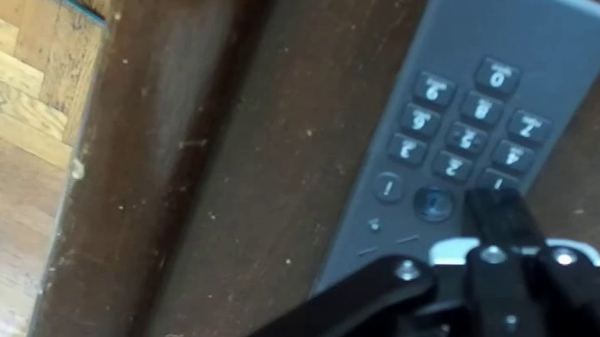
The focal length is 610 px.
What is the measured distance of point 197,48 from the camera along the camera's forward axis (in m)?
0.177

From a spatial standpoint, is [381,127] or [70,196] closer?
[381,127]

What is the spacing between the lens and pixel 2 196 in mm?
1170

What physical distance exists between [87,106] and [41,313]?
3.26 inches

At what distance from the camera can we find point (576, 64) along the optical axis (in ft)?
0.464

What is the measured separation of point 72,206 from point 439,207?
0.363 ft

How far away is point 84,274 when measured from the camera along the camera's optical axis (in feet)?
0.696

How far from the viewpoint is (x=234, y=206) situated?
0.218 metres

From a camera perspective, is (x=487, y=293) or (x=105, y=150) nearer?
(x=487, y=293)

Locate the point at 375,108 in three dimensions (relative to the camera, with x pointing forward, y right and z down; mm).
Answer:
(188, 23, -19)

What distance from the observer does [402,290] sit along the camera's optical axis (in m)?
0.113

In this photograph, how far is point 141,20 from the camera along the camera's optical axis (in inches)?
6.49

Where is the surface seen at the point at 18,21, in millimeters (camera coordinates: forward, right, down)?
(995, -423, -225)

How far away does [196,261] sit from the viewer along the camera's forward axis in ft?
0.765

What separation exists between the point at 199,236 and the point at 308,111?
6.6 centimetres

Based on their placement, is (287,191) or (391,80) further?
(287,191)

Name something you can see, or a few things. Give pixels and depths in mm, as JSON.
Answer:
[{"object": "black remote", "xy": [462, 123], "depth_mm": 156}]
